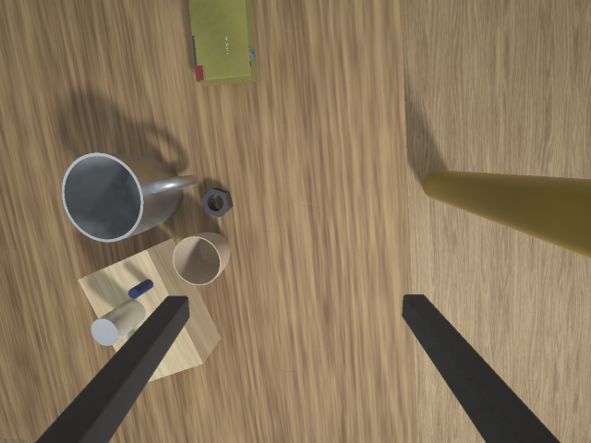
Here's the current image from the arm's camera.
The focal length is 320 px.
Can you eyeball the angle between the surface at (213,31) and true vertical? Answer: 90°
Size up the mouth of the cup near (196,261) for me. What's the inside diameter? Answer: 45 mm
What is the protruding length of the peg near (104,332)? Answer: 40 mm
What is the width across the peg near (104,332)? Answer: 26 mm
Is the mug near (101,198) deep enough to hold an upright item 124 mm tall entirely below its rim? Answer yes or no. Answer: no
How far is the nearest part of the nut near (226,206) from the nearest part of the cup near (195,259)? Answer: 17 mm
